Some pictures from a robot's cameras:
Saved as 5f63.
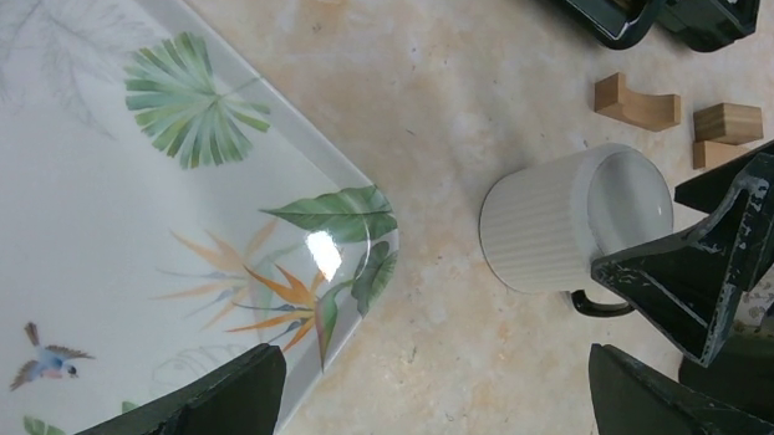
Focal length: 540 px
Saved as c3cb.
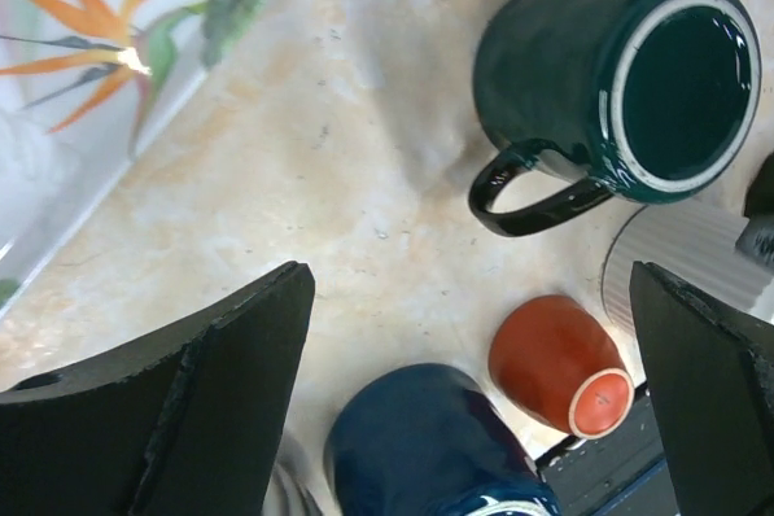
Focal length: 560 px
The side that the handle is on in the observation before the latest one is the right.
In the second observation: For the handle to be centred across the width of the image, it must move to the left.
